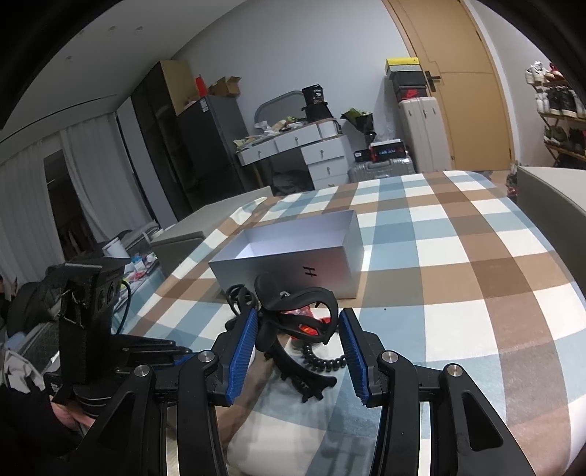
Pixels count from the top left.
> Distance from point (176, 144) to point (191, 239)? I need it in m.
roughly 2.256 metres
> Give me the range from the camera to point (319, 348). I need it in m.
That's 0.190 metres.
> Compare point (240, 183) with point (376, 200): which one is closer to the camera?
The closer one is point (376, 200).
> What's the distance from my viewpoint to point (214, 71)? I need it in m.
1.864 metres from the camera.
> How far does the camera sit from point (191, 239)? I need it in m.
Roughly 0.598 metres.
> Tell me the distance between the camera and point (265, 297). I need it in m.
Roughly 0.128 metres from the viewpoint.
> What's the depth of point (176, 144) in this frame? I need it in m.
I'd say 2.121 metres.
